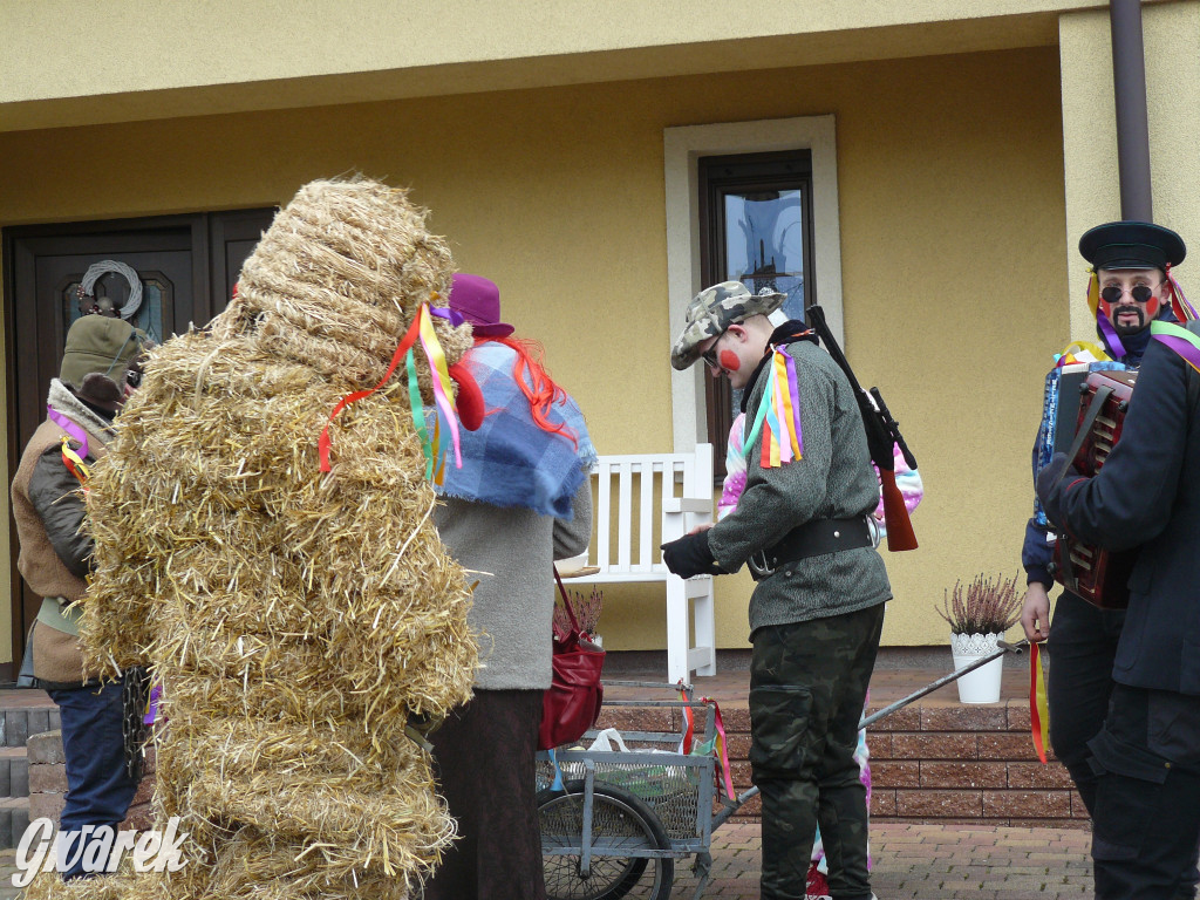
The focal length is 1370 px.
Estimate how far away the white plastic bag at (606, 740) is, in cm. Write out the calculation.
Opposite edges: (587, 750), (629, 750)
Actual span ≈ 14.2 cm
Span in the image = 629 − 587 = 42 px
Depth = focal length × actual span / span in the image = 1370 × 14.2 / 42 = 463.2 cm
